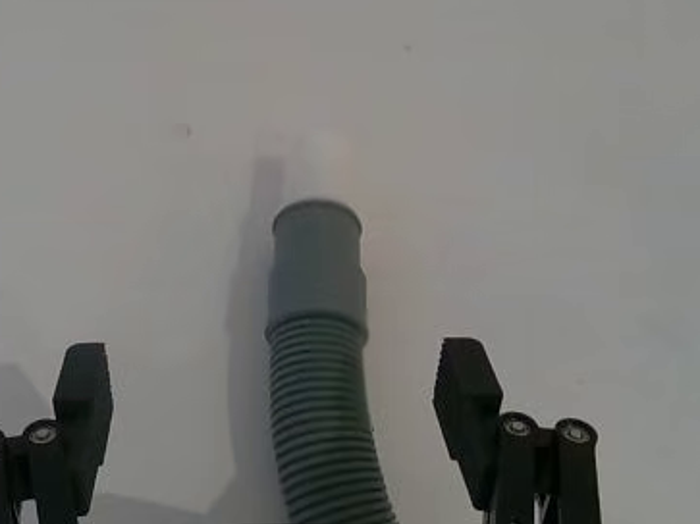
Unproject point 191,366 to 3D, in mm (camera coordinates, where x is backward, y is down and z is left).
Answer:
(-203, 29, 43)

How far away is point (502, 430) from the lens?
0.149m

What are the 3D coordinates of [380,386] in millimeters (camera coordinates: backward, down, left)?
(-201, 33, -8)

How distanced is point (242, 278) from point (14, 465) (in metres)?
0.096

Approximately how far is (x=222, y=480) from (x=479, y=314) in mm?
83

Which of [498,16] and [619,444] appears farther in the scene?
[498,16]

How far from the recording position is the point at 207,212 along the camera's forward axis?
8.73 inches

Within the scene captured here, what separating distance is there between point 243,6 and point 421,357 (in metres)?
0.135

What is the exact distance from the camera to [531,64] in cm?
27.3

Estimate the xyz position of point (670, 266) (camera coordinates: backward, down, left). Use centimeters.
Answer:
(-24.2, 0.2, -9.5)

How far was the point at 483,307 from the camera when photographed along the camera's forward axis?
8.58 inches

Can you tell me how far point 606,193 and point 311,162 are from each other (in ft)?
0.309

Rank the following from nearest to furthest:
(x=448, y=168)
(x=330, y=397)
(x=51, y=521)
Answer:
(x=51, y=521)
(x=330, y=397)
(x=448, y=168)

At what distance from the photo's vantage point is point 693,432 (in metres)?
0.215

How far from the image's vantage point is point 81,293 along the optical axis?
20.3 cm

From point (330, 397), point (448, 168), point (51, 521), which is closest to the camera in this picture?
point (51, 521)

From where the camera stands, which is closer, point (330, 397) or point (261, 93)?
point (330, 397)

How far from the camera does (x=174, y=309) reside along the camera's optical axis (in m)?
0.209

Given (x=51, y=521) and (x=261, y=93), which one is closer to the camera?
(x=51, y=521)

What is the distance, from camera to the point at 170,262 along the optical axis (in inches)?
8.42

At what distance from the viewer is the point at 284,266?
198 mm

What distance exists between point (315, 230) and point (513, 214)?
6.7 cm

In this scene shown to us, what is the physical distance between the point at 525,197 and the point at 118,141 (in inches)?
4.93
